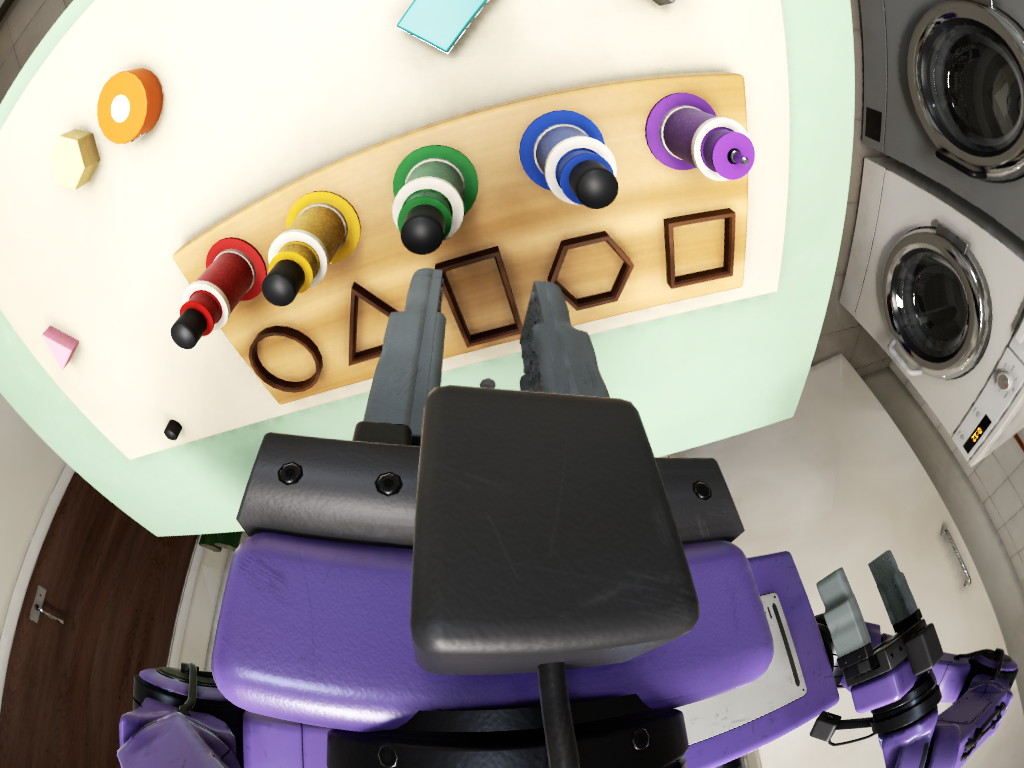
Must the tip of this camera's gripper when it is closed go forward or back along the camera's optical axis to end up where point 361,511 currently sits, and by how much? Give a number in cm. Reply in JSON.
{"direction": "back", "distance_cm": 9.3}

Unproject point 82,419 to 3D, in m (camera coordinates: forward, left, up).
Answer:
(0.334, 0.555, -0.046)

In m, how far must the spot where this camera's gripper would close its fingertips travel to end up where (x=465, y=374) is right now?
0.190

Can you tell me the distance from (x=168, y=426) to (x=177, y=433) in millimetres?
12

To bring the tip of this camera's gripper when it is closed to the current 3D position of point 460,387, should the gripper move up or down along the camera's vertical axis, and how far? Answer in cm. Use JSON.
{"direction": "down", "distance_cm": 3.0}

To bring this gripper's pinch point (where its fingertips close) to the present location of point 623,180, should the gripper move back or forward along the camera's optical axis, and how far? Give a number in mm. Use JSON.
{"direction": "forward", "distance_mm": 54}

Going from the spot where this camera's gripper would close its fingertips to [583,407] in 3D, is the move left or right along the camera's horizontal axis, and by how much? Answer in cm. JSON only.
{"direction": "right", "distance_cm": 2.1}

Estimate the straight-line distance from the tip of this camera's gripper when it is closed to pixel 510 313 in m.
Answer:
0.113

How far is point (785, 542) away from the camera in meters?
1.160

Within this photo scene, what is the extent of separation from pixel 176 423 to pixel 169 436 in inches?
0.62

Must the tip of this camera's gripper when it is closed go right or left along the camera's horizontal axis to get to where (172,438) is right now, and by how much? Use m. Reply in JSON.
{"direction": "left", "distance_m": 0.337}

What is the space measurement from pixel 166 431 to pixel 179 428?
0.61 inches

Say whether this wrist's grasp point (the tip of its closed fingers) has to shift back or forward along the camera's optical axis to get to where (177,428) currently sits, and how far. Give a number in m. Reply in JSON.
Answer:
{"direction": "forward", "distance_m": 0.177}

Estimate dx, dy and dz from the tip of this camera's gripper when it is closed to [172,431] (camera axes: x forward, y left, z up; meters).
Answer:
(0.170, 0.334, -0.078)

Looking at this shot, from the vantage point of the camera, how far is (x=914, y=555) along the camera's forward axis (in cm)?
86.0

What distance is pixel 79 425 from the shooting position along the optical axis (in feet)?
1.116

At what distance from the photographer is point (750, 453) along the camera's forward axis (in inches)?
56.64

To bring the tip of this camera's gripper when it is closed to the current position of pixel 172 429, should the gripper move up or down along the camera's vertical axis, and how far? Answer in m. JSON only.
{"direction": "down", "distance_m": 0.076}

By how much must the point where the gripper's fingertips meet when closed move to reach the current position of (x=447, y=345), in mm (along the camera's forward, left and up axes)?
(125, 33, -3)

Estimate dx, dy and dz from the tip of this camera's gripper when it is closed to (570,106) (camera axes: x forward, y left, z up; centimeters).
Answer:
(2.4, -4.0, 11.2)
